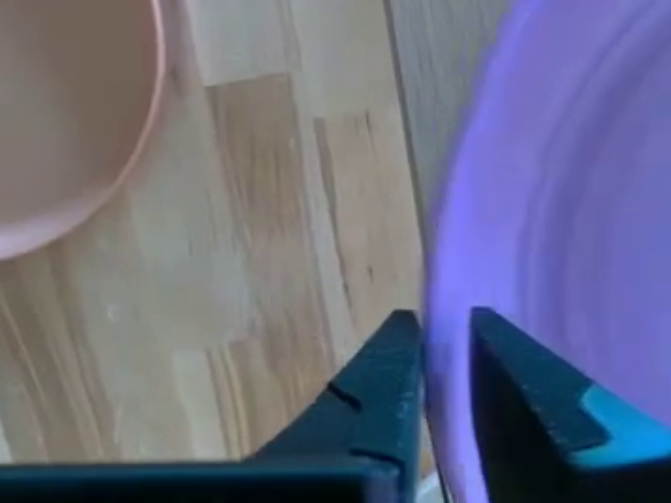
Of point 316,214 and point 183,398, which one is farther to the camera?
point 183,398

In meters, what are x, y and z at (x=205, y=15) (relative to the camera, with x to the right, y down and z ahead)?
(-0.055, -0.101, 0.263)

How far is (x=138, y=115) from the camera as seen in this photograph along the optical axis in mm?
271

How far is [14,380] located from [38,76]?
0.473 ft

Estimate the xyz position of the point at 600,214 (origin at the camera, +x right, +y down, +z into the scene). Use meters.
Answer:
(0.058, -0.008, 0.128)

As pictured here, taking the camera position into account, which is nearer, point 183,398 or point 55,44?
point 55,44

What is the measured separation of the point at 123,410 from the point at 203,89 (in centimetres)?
16.1

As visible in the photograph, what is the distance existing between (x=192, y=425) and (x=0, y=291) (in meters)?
0.11

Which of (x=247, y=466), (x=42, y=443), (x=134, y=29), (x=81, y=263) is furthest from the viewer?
(x=42, y=443)

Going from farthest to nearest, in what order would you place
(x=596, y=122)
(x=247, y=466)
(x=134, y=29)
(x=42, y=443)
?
(x=42, y=443), (x=134, y=29), (x=596, y=122), (x=247, y=466)

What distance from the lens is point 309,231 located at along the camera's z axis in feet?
0.94

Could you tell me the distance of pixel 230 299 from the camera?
295 millimetres

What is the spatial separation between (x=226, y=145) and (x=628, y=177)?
190 millimetres

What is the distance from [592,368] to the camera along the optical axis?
5.28 inches

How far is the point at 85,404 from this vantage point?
12.16 inches

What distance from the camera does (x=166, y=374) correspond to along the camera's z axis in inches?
12.00

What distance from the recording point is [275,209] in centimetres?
28.4

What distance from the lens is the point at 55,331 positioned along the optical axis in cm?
29.9

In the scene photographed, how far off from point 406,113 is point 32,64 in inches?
6.41

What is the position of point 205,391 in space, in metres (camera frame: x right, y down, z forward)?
(-0.063, 0.068, 0.307)

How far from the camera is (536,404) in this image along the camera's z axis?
69 millimetres

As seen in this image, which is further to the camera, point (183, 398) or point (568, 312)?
point (183, 398)

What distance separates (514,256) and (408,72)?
0.16m
